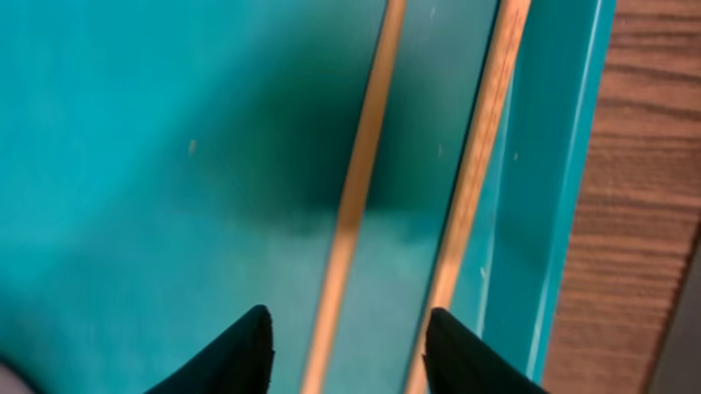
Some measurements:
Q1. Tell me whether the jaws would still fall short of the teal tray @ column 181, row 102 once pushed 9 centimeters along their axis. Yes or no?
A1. No.

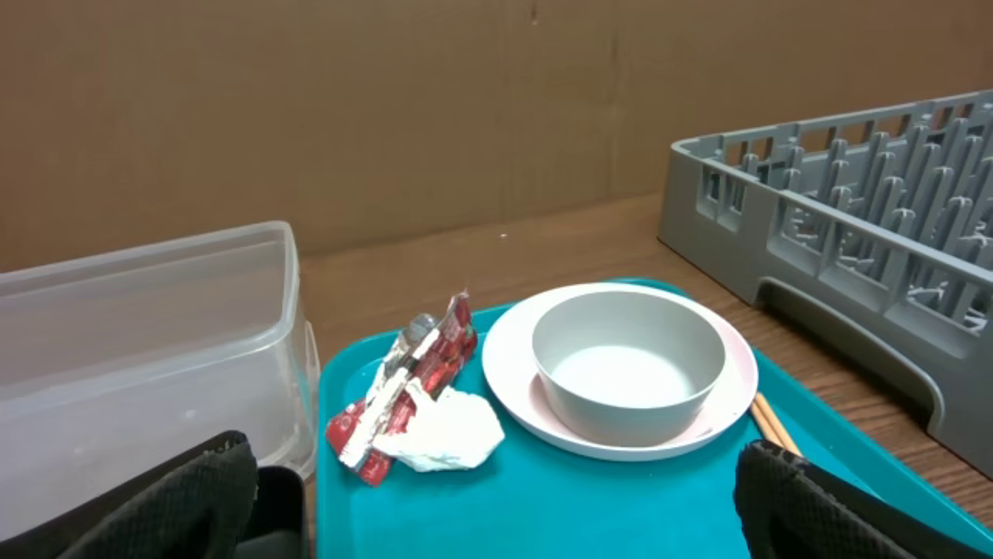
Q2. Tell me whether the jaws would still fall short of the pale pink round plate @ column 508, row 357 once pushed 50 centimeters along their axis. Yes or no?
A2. No.

